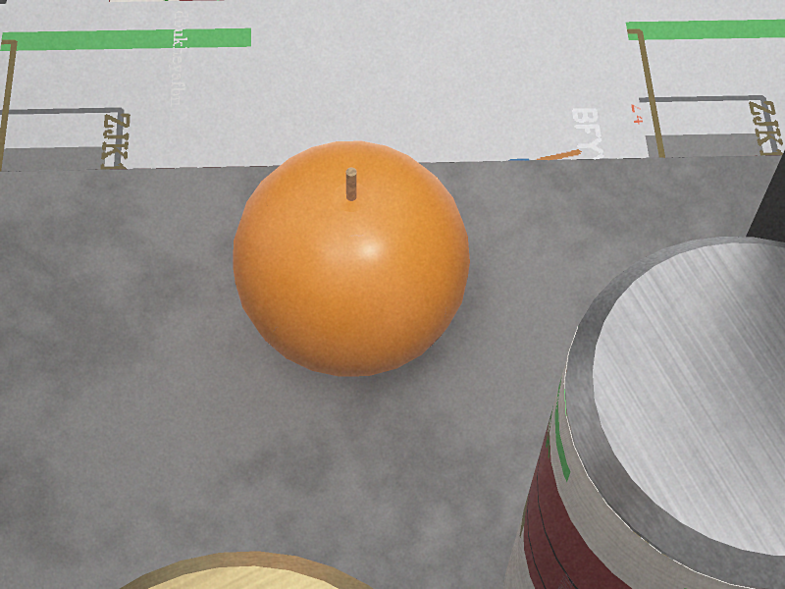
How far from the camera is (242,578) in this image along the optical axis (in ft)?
0.726

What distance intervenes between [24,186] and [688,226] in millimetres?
190

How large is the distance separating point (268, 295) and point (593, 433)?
124mm

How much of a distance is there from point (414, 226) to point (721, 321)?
10.8 centimetres

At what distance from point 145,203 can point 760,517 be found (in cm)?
22.5

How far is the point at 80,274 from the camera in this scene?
378mm

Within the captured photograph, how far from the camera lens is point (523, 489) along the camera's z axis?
349 millimetres

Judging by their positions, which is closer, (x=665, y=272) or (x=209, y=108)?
(x=665, y=272)

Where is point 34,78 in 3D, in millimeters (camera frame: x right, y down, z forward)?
(-108, -65, 413)

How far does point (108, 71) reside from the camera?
415mm

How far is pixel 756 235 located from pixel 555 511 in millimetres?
70

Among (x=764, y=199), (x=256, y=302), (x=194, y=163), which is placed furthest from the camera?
(x=194, y=163)

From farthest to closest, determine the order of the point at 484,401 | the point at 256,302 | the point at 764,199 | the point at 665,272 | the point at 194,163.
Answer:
the point at 194,163
the point at 484,401
the point at 256,302
the point at 764,199
the point at 665,272

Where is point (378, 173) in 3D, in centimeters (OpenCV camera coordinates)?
(-0.3, -2.9, 33.1)

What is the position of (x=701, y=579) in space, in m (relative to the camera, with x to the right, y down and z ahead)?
(0.049, 0.045, 0.218)

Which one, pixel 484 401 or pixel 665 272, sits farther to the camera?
pixel 484 401

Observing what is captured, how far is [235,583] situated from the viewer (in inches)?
8.69

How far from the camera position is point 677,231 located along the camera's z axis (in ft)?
1.281

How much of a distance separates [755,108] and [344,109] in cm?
12.4

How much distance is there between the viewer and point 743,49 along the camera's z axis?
425mm

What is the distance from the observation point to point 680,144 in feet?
1.332

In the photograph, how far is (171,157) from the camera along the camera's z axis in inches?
15.70
